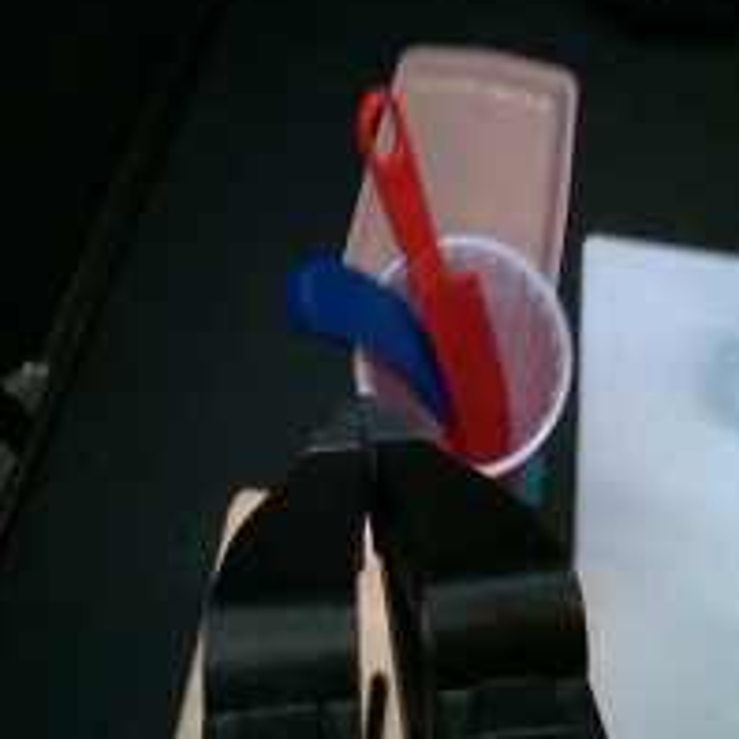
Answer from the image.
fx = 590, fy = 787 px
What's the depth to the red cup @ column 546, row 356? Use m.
0.283

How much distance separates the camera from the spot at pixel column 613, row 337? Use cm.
38.0

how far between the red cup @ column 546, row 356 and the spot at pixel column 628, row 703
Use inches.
5.7

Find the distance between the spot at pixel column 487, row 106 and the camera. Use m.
0.459

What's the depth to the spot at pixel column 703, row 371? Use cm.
36.8

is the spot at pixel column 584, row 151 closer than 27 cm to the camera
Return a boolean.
false

